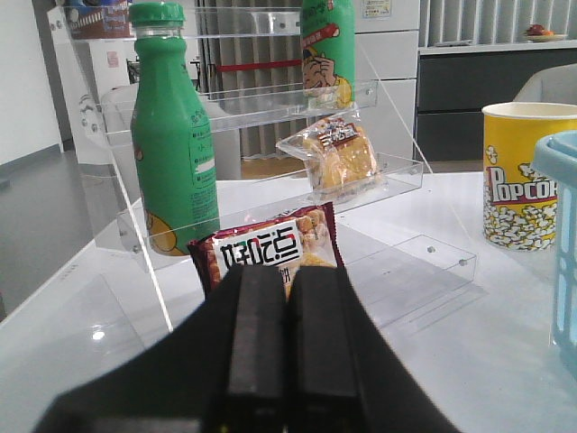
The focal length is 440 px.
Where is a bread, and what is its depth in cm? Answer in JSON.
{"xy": [338, 158], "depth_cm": 48.6}
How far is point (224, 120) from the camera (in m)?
0.44
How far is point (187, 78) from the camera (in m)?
0.36
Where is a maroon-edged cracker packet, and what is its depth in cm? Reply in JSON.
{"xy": [271, 248], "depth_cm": 37.7}
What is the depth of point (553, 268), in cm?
53.4
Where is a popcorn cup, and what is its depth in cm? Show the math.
Pixel: (523, 180)
Edge pixels: (529, 102), (529, 250)
Span in the image = 250 - 102 = 148 px
Physical span ≈ 19.9 cm
Depth = focal length · physical span / span in the image = 440 · 19.9 / 148 = 59.2 cm
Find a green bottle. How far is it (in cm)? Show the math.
Pixel: (172, 153)
Edge pixels: (131, 132), (210, 122)
Span in the image = √((210 - 131)² + (132 - 122)²) = 80 px
Physical span ≈ 6.4 cm
Depth = focal length · physical span / span in the image = 440 · 6.4 / 80 = 35.2 cm
